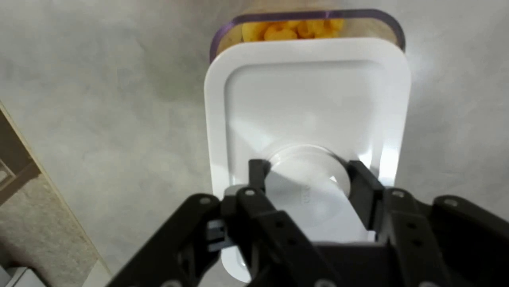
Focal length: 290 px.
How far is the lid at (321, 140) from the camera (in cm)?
16.7
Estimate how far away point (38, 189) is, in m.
1.563
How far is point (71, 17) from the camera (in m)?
0.305
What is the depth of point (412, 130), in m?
0.338
